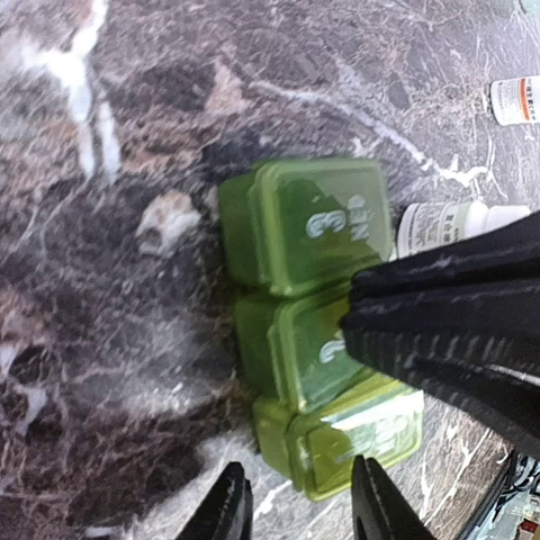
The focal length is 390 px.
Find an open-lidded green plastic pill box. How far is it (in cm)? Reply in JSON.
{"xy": [305, 224], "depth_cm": 8.1}
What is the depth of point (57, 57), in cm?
6.2
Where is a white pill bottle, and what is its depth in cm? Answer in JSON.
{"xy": [527, 100], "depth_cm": 20.3}
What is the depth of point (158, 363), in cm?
8.6
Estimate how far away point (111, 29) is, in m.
0.07
